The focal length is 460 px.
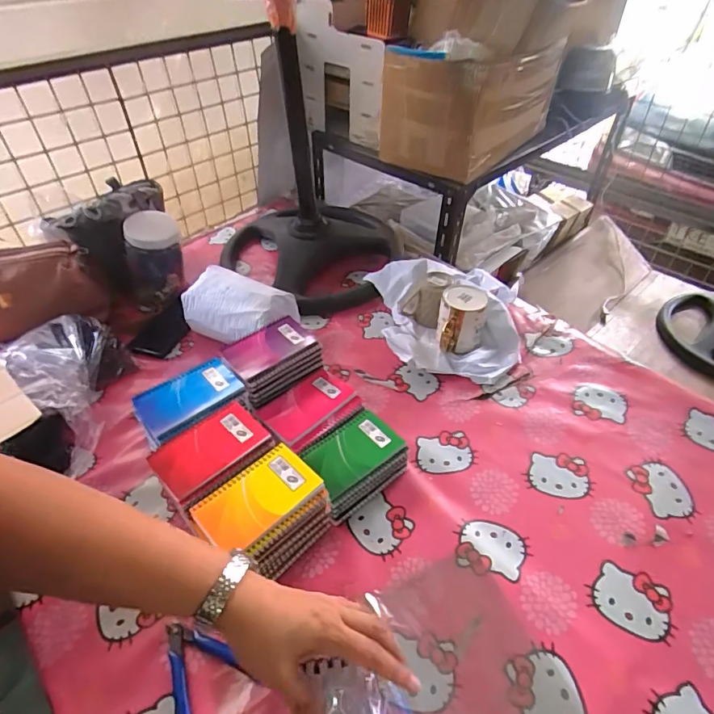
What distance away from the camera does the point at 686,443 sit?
0.674 metres

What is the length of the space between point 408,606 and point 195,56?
106.6 cm

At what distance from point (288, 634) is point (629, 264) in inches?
65.56

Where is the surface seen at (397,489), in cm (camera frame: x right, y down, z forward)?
(5.6, 18.1, 63.6)

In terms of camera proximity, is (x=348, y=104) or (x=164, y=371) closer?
(x=164, y=371)

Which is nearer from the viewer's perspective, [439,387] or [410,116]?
[439,387]

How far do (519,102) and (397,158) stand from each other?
0.267m

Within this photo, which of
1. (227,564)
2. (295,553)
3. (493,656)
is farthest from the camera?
(295,553)

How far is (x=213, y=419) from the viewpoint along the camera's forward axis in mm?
614

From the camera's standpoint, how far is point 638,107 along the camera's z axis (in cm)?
138.9

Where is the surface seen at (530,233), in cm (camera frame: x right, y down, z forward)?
(47.7, -33.9, 127.6)

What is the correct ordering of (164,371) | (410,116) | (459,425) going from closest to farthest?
(459,425) → (164,371) → (410,116)

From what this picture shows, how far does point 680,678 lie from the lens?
18.68 inches

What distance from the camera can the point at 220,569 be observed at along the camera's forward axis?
1.187 feet

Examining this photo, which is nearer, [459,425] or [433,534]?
[433,534]

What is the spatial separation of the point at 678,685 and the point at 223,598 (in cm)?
46.8

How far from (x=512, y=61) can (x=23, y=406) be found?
0.987 m

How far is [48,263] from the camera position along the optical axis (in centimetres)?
78.1

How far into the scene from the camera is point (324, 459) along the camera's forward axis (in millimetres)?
620

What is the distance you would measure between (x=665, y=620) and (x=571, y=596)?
3.82 inches

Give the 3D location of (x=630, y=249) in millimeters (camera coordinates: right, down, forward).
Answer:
(946, -373, 1604)

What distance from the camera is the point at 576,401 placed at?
742 millimetres

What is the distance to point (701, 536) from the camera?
57.8cm
